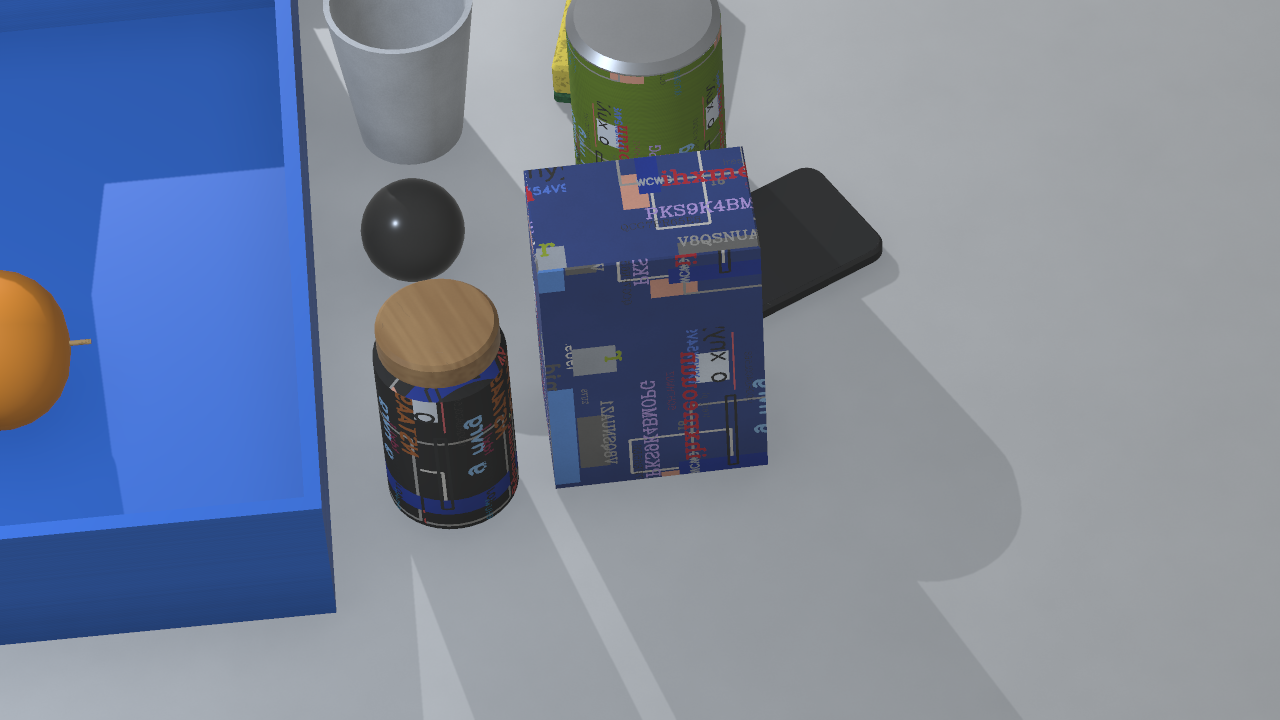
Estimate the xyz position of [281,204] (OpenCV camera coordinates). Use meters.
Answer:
(-0.175, -0.076, 2.428)

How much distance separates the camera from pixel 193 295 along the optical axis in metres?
2.391

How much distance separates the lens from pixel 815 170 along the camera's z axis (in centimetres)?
242.1

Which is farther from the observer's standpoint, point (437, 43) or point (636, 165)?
point (437, 43)

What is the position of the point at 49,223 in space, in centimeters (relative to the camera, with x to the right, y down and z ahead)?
(-28.9, -6.7, 242.7)

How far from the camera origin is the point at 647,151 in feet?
7.780

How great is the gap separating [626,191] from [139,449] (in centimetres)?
27.9

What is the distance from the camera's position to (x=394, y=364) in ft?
7.258

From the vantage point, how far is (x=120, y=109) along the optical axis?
2.476 meters

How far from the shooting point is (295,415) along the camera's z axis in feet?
7.673

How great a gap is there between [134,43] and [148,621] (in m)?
0.376

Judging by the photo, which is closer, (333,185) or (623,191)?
(623,191)

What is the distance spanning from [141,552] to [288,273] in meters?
0.227

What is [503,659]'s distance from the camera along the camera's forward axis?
2.242 metres

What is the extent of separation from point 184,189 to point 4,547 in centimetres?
29.0

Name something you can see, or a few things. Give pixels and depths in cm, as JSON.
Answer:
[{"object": "box", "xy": [648, 316], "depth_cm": 222.2}, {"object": "ball", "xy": [412, 230], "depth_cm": 235.8}]

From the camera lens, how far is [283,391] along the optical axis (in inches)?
92.47
